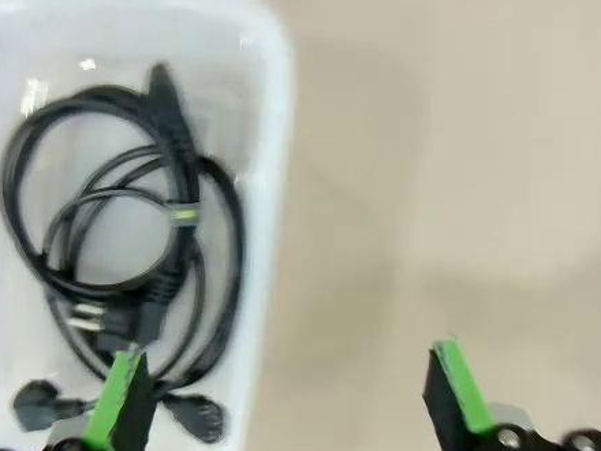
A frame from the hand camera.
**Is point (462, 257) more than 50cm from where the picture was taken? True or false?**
false

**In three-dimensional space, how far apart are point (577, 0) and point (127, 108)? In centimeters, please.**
33.0cm

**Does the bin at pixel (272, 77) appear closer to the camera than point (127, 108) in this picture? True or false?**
true

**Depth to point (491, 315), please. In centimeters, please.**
34.3cm

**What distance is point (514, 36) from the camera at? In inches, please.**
12.3in

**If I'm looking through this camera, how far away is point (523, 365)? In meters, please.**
0.349m

